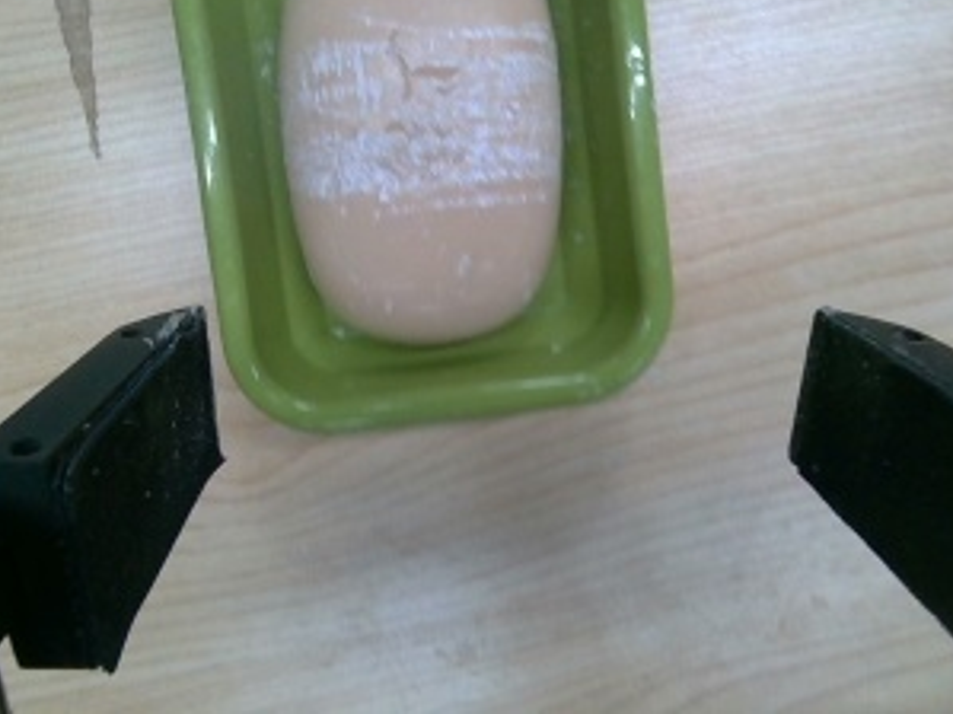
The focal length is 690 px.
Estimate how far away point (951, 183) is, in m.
0.170
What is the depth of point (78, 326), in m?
0.181
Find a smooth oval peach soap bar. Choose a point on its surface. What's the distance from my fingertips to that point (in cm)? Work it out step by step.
Where the fingertips would meet: at (495, 344), depth ~ 11.2 cm
Smooth oval peach soap bar: at (419, 141), depth ~ 13.6 cm
Forward = object depth - fingertip depth = 13.6 - 11.2 = 2.4 cm
Right of the fingertips ~ -1.3 cm
Down from the fingertips ~ -3.9 cm
Straight-line distance = sqrt(forward**2 + right**2 + down**2) = sqrt(2.4**2 + (-1.3)**2 + (-3.9)**2) = 4.8 cm
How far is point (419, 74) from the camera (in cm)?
13.5
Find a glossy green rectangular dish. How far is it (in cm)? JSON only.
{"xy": [629, 291], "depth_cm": 14.4}
